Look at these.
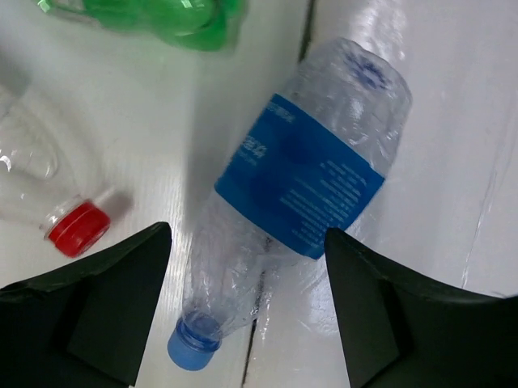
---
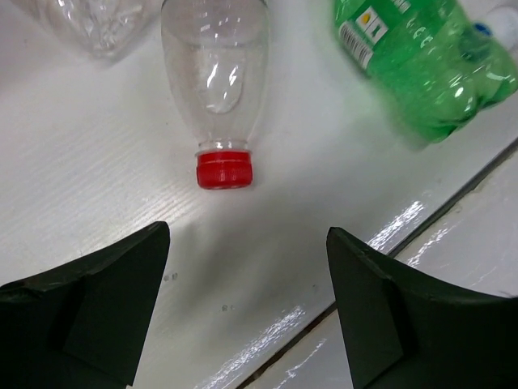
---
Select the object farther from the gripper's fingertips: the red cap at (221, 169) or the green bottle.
the green bottle
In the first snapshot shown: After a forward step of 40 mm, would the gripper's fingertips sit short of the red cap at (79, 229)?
nope
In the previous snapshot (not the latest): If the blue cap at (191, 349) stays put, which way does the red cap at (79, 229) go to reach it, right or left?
right
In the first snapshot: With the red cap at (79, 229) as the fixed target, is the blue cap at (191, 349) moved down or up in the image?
up
